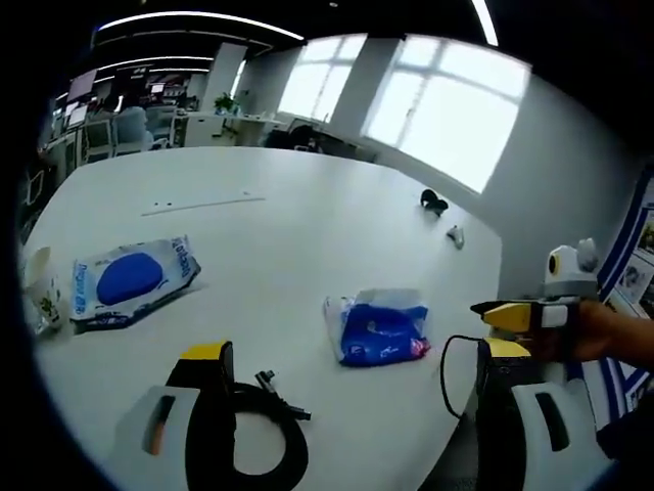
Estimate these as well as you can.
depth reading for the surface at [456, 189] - 81.1 inches
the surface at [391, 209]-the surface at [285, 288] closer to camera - the surface at [285, 288]
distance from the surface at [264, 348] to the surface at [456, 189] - 93.2 inches
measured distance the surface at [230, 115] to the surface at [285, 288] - 128.0 inches
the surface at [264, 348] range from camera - 8.1 inches
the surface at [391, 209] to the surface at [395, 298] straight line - 21.1 inches
